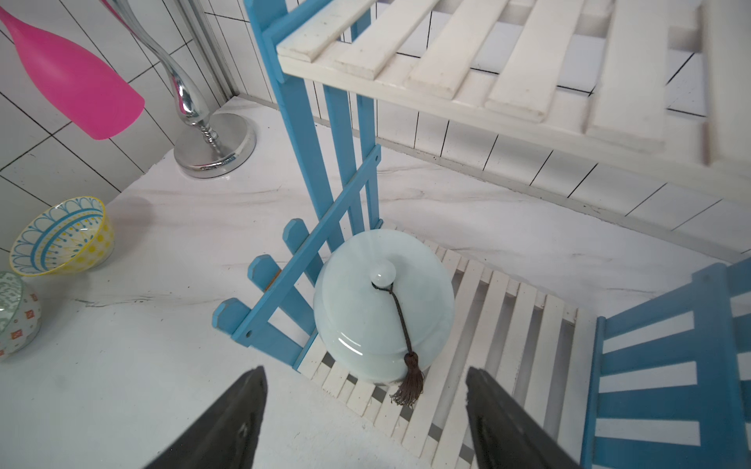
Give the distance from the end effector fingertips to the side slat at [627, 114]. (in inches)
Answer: 4.7 in
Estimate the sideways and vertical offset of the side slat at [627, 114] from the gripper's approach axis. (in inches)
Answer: right: 3.2 in / up: 3.2 in
